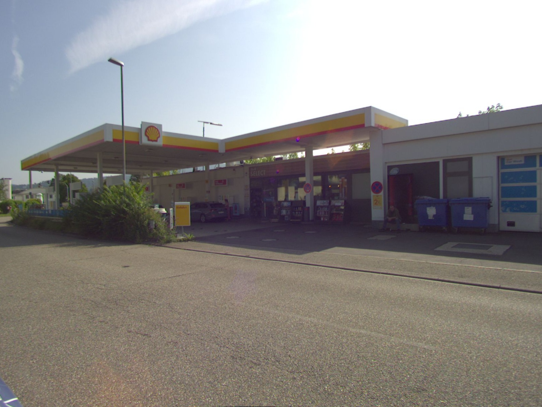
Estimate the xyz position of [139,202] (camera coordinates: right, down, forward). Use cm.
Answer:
(-566, -5, 1425)

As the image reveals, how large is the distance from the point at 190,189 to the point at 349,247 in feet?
70.2

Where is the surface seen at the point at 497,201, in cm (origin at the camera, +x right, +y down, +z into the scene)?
(841, -5, 1311)

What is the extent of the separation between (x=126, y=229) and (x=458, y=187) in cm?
1367

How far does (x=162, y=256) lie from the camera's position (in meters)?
10.3

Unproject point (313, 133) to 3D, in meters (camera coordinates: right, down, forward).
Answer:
(2.07, -3.38, 16.97)

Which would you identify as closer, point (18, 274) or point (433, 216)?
point (18, 274)

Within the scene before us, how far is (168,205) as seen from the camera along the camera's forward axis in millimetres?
32923

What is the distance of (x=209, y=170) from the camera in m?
27.1

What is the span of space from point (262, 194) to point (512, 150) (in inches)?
634

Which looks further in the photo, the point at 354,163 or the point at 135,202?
the point at 354,163

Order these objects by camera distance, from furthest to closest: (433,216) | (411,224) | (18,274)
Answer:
(411,224) > (433,216) > (18,274)

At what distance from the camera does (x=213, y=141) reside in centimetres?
2124

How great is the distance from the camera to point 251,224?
23.3 metres

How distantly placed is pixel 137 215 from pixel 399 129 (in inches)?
467

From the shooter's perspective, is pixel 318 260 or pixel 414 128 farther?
pixel 414 128

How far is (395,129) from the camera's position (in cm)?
1669

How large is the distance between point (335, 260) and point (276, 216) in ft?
42.7

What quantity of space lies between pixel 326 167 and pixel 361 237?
7.22 meters

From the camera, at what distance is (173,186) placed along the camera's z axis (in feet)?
105

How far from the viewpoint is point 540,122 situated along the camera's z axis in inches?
473

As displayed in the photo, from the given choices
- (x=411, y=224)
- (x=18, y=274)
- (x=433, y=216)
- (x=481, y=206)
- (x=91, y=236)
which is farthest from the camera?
(x=91, y=236)

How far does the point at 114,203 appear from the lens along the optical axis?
14.5m
